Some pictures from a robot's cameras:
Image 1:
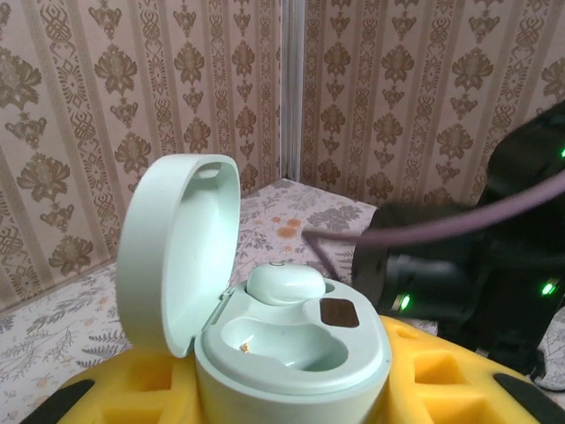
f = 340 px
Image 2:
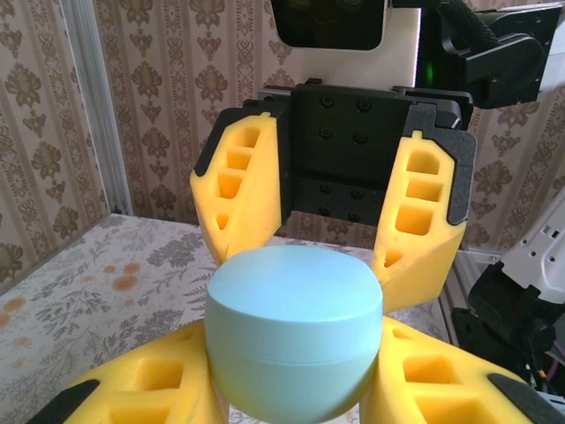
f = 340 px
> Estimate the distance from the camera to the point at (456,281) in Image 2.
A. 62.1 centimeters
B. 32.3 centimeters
A
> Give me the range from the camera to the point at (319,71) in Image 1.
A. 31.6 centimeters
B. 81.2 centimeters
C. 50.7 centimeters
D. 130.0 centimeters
B
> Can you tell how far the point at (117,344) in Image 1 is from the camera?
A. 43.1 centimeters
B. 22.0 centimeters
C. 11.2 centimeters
A
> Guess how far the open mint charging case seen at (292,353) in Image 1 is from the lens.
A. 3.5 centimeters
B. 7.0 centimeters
B
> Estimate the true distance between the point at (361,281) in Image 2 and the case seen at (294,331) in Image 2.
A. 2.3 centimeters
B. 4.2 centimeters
A
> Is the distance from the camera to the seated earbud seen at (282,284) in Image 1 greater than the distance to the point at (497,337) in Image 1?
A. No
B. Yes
A
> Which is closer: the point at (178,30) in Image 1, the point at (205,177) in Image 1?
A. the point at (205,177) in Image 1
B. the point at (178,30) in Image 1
A
